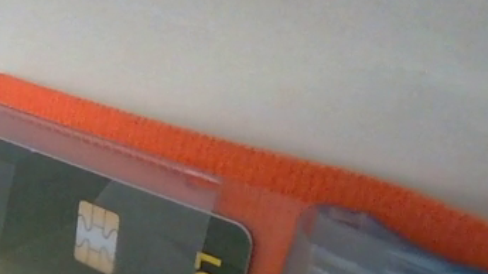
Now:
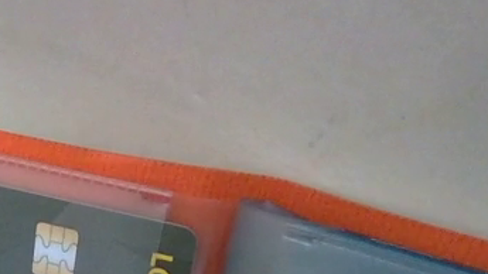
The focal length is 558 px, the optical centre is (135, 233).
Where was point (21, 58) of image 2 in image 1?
[302, 19]
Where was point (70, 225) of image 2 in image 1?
moved
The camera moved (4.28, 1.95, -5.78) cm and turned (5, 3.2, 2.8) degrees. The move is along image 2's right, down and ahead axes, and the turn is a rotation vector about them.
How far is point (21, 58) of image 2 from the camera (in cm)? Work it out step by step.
Match in image 1: (302, 19)
Lens distortion: small
Corrected for the turn = (302, 19) rotated by (-5, -3.2, -2.8) degrees = (255, 69)
Parallax in x = 255 - 21 = 234 px
Pixels from centre = 255 - 135 = 120 px
Depth = (focal length × move right - pixels from centre × move ahead) / parallax = (558 × 4.28 - 120 × (-5.78)) / 234 = (2388.24 - (-693.6)) / 234 = 3081.84 / 234 = 13.2 cm
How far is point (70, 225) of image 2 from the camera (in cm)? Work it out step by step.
Match in image 1: it moved, so can't triangulate
Estimated depth ≈ 10.9 cm
